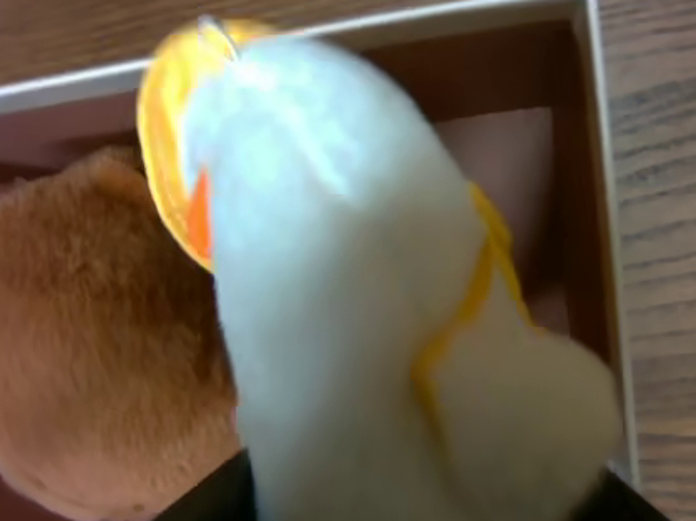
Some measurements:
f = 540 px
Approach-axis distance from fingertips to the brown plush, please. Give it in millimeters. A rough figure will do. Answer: Roughly 39 millimetres.
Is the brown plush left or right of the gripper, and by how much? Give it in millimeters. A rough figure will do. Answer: Best guess: 79 millimetres left.
